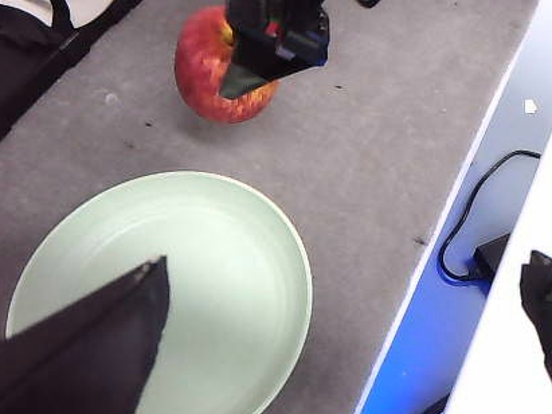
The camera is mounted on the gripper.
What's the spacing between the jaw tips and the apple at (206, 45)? Measured at the fingertips, my distance to the apple at (206, 45) is 34.0 centimeters.
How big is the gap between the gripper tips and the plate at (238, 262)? The gap between the jaw tips and the plate at (238, 262) is about 32.7 centimeters.
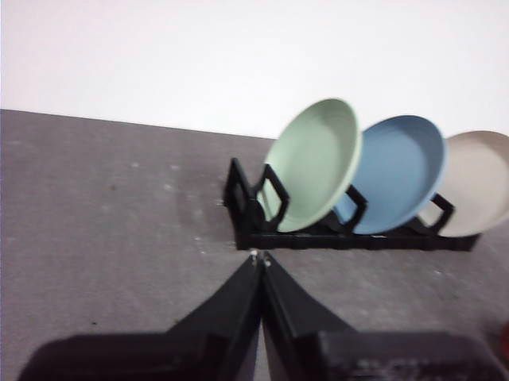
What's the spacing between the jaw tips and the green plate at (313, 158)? Measured at the fingertips, my distance to the green plate at (313, 158) is 40.8 centimeters.
